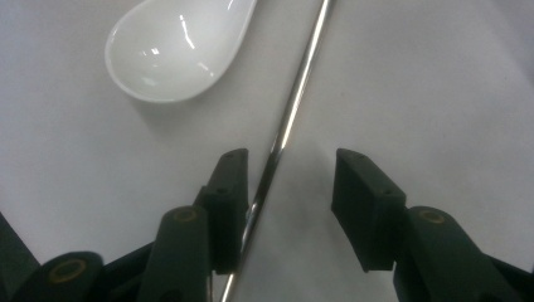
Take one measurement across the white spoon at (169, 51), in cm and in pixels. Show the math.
Actual size ~ 5.9 cm
Opposite edges: (105, 51), (237, 51)
Size in the image = 237 - 105 = 132 px
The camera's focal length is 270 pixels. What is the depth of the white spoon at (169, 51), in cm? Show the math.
Depth = focal length * actual size / size in the image = 270 * 5.9 / 132 = 12.1 cm
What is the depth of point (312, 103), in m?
0.12
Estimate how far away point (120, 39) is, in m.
0.12
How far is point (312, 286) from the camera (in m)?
0.12
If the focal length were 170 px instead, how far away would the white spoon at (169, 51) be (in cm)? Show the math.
Depth = focal length * actual size / size in the image = 170 * 5.9 / 132 = 7.6 cm
